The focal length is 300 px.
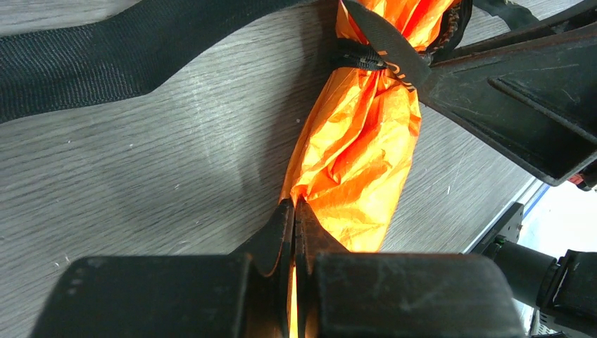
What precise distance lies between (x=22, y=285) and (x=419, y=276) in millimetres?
125

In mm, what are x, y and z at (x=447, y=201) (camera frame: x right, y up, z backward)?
(141, -30, -285)

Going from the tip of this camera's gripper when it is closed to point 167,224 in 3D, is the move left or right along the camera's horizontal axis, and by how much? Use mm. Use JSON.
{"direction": "left", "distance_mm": 50}

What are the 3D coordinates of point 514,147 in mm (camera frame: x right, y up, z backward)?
(102, 10, -142)

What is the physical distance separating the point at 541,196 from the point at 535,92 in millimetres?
492

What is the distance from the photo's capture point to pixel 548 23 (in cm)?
14.1

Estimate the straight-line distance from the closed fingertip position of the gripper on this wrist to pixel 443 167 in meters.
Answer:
0.17

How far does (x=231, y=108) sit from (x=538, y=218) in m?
0.62

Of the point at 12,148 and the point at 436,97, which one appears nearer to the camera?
the point at 12,148

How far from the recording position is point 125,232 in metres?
0.11

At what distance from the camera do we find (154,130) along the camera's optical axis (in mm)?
112

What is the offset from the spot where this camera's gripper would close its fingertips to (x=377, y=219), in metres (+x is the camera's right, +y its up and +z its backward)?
(0.042, -0.006, 0.000)

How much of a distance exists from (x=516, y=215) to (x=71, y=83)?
1.633 feet

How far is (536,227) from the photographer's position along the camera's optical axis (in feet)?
1.74

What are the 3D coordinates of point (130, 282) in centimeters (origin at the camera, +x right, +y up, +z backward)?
(-1.8, -1.2, -3.2)

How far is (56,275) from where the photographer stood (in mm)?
103

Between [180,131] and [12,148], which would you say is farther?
[180,131]

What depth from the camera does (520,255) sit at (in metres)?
0.35

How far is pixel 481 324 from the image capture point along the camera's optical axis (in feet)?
0.10

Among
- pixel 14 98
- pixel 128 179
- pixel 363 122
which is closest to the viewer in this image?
pixel 14 98

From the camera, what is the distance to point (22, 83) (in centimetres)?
8.7

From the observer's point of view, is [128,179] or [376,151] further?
[376,151]

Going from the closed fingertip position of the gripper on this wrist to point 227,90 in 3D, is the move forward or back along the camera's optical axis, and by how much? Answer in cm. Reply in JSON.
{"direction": "back", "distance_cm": 2.4}

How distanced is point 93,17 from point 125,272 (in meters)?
0.10

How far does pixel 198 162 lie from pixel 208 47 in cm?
4.5

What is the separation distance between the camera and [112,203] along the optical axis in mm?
109

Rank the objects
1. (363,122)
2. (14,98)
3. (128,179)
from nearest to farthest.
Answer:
(14,98), (128,179), (363,122)
